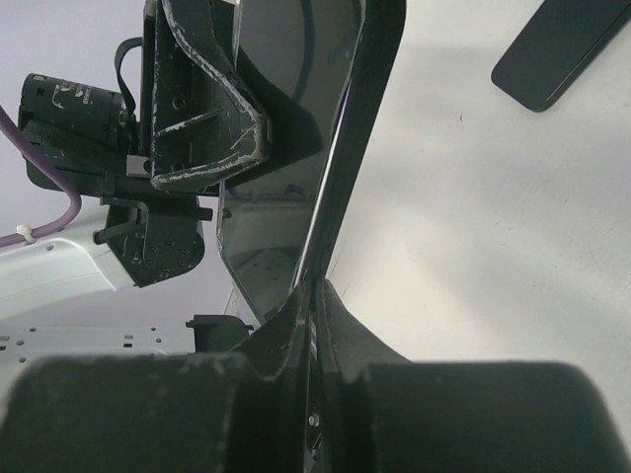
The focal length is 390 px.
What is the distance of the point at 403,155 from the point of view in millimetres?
426

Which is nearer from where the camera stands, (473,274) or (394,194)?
(473,274)

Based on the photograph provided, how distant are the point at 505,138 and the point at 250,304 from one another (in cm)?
25.6

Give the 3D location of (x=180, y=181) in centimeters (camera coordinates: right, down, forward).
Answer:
(-6.0, -2.4, 17.0)

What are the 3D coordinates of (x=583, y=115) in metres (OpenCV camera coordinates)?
(0.186, -0.085, 0.266)

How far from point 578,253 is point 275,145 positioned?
0.220 metres

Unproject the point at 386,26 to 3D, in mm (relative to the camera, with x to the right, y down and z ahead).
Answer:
(18, -53, 97)

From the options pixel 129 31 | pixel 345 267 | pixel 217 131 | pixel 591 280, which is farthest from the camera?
pixel 129 31

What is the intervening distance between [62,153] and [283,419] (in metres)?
0.251

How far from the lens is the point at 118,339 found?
0.399 metres

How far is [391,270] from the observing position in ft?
1.320

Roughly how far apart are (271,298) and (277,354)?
0.088m

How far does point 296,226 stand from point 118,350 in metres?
0.336

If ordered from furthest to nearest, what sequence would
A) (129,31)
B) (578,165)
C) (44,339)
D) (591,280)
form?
(129,31), (44,339), (578,165), (591,280)

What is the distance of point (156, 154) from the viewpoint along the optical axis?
0.569 ft

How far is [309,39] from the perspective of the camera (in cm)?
11.4

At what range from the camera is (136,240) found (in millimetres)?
283

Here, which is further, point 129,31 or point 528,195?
point 129,31

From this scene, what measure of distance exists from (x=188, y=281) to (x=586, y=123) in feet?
2.238

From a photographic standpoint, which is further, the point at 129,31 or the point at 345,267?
the point at 129,31

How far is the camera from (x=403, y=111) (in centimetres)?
44.3

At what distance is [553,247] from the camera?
26.5 cm

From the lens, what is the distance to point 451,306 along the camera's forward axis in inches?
12.90
